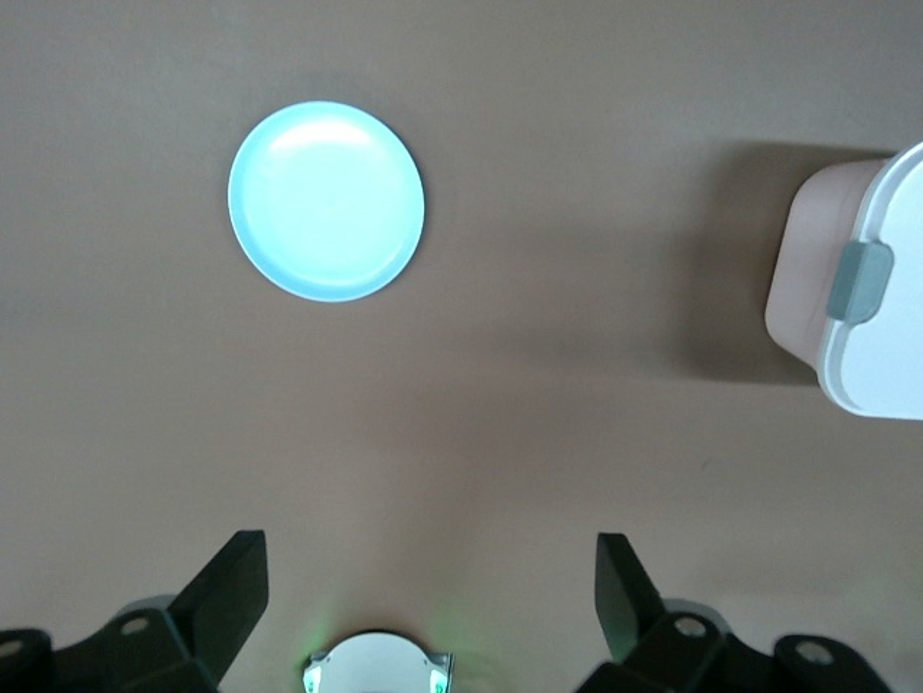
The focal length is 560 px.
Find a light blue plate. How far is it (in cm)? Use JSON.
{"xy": [325, 188], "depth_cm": 54.0}
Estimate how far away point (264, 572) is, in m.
0.155
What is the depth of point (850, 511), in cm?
71.4
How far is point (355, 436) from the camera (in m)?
0.634
